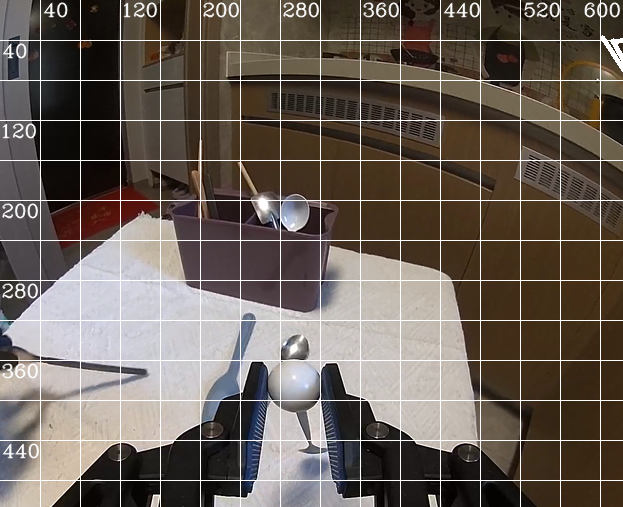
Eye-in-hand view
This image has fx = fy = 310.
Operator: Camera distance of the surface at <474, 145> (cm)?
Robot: 60.4
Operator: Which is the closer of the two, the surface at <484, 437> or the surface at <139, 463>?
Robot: surface at <139, 463>
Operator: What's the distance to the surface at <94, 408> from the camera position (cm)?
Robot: 21.0
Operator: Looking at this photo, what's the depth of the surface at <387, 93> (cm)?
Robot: 69.3
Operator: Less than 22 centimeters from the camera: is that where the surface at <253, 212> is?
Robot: No
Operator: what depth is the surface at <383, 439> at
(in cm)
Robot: 6.5
